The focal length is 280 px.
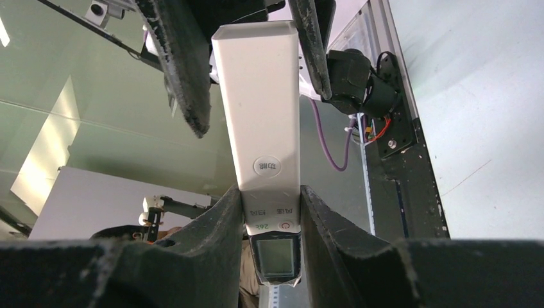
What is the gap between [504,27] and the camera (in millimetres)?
348

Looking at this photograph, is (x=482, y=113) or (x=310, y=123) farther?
(x=310, y=123)

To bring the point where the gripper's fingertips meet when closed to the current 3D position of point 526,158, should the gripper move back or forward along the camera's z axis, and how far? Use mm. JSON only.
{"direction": "forward", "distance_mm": 143}

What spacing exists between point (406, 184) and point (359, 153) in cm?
13.5

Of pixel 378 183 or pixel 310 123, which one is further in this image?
pixel 310 123

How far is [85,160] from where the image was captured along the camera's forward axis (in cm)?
175.2

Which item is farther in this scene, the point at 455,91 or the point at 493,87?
the point at 455,91

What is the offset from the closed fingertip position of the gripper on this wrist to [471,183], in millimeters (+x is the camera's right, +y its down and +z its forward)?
(244, 18, 188)

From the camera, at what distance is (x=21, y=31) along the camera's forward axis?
1111mm

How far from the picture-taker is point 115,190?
1915 mm

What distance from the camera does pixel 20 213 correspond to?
2003mm

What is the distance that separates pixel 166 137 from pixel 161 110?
0.22 metres

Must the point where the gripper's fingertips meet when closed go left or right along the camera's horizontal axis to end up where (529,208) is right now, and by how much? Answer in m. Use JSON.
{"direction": "right", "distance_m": 0.262}

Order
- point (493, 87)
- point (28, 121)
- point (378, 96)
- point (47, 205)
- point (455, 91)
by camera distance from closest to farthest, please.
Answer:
point (493, 87) < point (455, 91) < point (378, 96) < point (28, 121) < point (47, 205)

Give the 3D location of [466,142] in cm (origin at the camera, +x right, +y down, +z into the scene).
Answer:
(25.1, -1.7, 35.6)

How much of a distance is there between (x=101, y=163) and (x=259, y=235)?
1999 mm

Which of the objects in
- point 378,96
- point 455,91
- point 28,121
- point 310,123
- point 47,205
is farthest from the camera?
point 47,205

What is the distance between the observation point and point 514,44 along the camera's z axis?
332 mm

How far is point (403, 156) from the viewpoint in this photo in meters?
0.44

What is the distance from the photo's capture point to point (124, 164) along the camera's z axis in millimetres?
1833

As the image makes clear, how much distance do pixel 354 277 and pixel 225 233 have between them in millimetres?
40

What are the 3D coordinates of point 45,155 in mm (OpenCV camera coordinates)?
(-1388, 3, 1658)

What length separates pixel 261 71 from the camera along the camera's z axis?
0.10 metres

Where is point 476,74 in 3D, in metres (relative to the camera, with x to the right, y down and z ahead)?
(0.271, -0.109, 0.366)

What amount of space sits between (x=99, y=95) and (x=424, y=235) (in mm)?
1542

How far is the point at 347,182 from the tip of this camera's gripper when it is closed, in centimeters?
43.1
